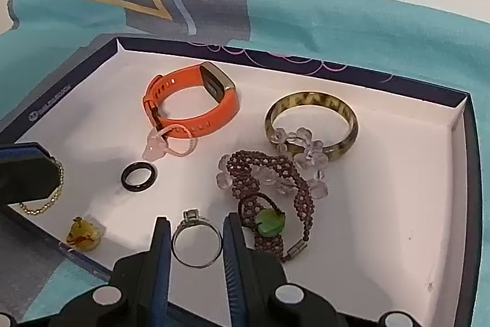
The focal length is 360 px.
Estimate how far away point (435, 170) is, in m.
0.18
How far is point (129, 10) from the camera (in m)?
0.42
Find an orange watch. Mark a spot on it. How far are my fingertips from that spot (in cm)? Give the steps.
Where the fingertips would meet: pixel (197, 238), depth ≈ 12.9 cm
Orange watch: pixel (207, 76), depth ≈ 26.2 cm
Ahead = object depth - fingertip depth = 26.2 - 12.9 = 13.3 cm
Right of the fingertips ≈ 0.8 cm
Down from the fingertips ≈ -8.3 cm
Total distance = √(ahead² + right² + down²) = √(13.3² + 0.8² + (-8.3)²) = 15.7 cm
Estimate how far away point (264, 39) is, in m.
0.34
